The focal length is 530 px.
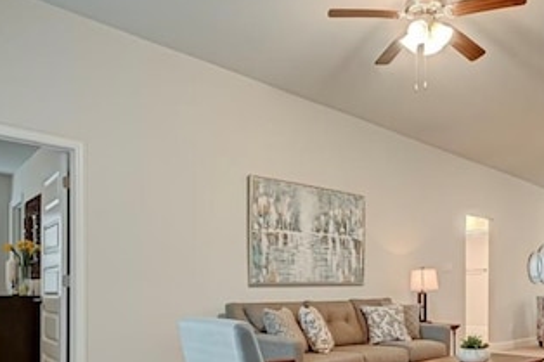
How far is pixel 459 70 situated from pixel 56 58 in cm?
300

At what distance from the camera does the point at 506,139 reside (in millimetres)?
6178

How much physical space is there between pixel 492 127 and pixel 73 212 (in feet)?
14.1

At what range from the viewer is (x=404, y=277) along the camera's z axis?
603cm

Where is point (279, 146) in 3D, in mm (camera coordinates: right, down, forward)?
(102, -303, 5102)

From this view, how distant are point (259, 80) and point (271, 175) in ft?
2.77

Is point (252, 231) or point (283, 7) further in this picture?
point (252, 231)

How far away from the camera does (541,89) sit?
15.0 ft

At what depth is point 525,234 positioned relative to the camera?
27.2 feet

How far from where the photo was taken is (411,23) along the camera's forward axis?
3202mm

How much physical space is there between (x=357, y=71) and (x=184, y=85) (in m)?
1.41

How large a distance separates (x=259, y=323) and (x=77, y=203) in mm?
1587

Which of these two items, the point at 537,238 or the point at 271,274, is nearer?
the point at 271,274

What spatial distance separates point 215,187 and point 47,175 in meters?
1.54

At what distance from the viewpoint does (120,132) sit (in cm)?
423

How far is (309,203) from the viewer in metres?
5.20

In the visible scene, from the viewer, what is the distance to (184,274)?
4342mm

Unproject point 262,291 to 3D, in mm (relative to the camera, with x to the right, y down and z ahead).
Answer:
(-71, 1009, 4777)

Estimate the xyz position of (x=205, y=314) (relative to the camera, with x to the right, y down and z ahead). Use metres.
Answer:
(-0.53, 1.11, 4.41)

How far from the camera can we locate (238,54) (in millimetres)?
4480

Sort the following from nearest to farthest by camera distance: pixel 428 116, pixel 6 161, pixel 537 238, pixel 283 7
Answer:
pixel 283 7
pixel 428 116
pixel 6 161
pixel 537 238

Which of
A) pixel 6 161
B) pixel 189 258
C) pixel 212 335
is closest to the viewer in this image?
pixel 212 335

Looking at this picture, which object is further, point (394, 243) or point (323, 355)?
point (394, 243)
